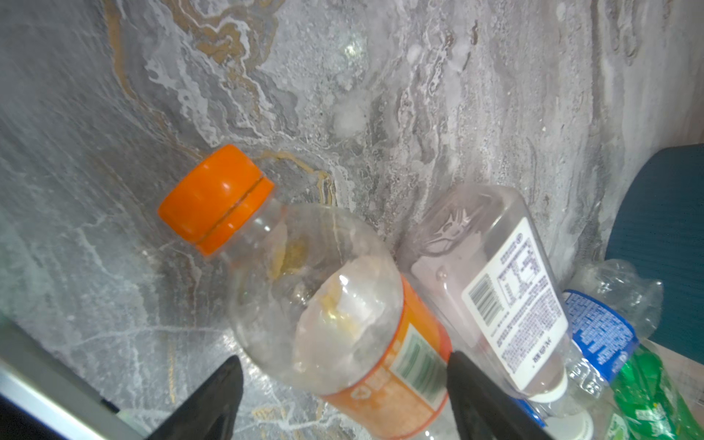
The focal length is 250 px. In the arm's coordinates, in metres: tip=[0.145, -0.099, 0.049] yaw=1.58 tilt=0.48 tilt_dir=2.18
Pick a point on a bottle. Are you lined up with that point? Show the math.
Bottle: at (473, 257)
Where the gripper would land: (343, 369)
Error right in the picture ~ 0.068 m
Error up in the picture ~ 0.031 m
Picture right, in the arm's axes = (cos(yaw), sin(yaw)) = (cos(1.58), sin(1.58)) = (-0.009, 1.000)
Picture up, in the arm's axes = (-sin(yaw), cos(yaw)) = (-1.000, -0.009)
Move = error right * picture right + error up * picture up = 0.068 * (-0.009, 1.000) + 0.031 * (-1.000, -0.009) = (-0.032, 0.068) m
Goal = tip + move = (0.145, -0.099) + (-0.032, 0.068) = (0.113, -0.031) m
Length of the move = sqrt((-0.032)**2 + 0.068**2) = 0.075 m
Lined up (within 0.02 m)? 0.075 >= 0.02, so no
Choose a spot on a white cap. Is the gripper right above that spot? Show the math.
White cap: at (573, 426)
Where the gripper would land: (343, 369)
Error right in the picture ~ 0.215 m
Error up in the picture ~ -0.130 m
Picture right, in the arm's axes = (cos(yaw), sin(yaw)) = (cos(1.58), sin(1.58)) = (-0.009, 1.000)
Picture up, in the arm's axes = (-sin(yaw), cos(yaw)) = (-1.000, -0.009)
Move = error right * picture right + error up * picture up = 0.215 * (-0.009, 1.000) + (-0.130) * (-1.000, -0.009) = (0.128, 0.216) m
Goal = tip + move = (0.145, -0.099) + (0.128, 0.216) = (0.273, 0.117) m
Length of the move = sqrt(0.128**2 + 0.216**2) = 0.251 m
Lined up (within 0.02 m)? 0.251 >= 0.02, so no
